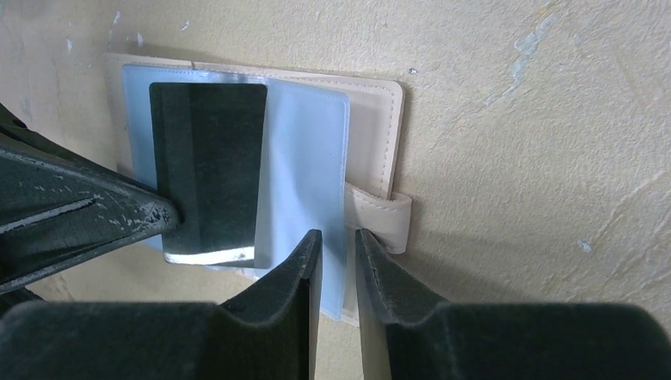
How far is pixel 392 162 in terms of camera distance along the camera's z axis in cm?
14.0

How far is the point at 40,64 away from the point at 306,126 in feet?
0.729

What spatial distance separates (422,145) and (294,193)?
0.196 feet

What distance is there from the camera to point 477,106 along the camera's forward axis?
0.400 ft

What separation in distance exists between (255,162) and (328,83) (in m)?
0.049

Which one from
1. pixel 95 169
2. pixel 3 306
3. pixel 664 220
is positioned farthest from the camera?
pixel 3 306

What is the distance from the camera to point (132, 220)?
6.62 inches

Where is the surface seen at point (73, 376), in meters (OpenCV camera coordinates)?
(-0.021, 0.015, 0.030)

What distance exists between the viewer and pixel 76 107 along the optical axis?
0.246 meters

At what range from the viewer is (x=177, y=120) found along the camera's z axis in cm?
16.5

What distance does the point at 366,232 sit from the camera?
0.449ft

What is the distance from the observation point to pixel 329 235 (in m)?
0.157

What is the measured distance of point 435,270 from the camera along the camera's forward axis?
0.463 feet

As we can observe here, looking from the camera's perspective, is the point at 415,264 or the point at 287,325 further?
the point at 415,264

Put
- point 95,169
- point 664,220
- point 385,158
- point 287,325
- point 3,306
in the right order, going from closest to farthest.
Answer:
point 287,325
point 664,220
point 385,158
point 95,169
point 3,306

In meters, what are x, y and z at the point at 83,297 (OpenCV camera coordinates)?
(-0.205, 0.087, 0.303)

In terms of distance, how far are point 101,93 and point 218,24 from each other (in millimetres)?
107

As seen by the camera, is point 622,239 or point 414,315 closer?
point 414,315

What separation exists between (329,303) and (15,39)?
0.289 m

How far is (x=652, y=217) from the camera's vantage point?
10.4 cm

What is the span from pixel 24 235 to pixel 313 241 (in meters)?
0.127

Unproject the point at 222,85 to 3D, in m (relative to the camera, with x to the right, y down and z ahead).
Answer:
(-0.048, -0.045, 0.161)

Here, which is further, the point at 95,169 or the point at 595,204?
the point at 95,169
